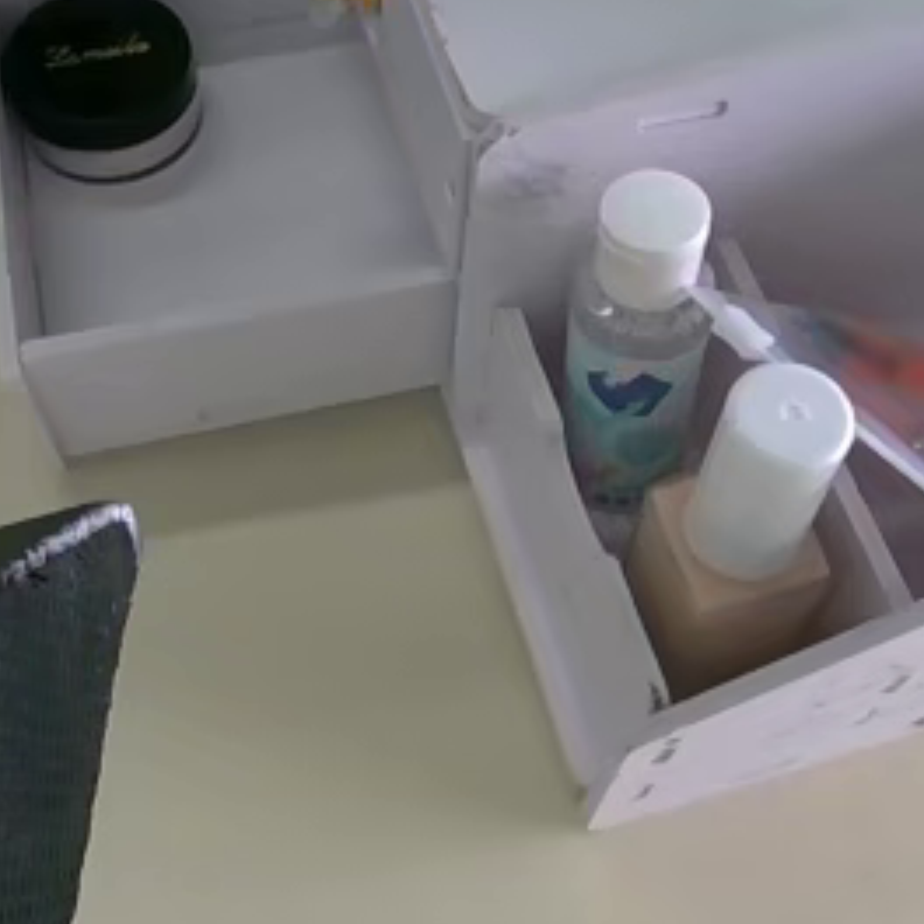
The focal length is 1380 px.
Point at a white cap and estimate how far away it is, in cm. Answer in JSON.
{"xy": [782, 439], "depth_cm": 24.8}
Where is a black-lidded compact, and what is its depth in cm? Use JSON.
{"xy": [99, 71], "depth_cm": 38.1}
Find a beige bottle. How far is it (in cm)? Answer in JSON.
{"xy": [729, 568], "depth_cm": 27.8}
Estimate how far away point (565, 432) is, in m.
0.33
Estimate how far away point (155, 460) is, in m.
0.37
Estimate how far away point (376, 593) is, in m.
0.35
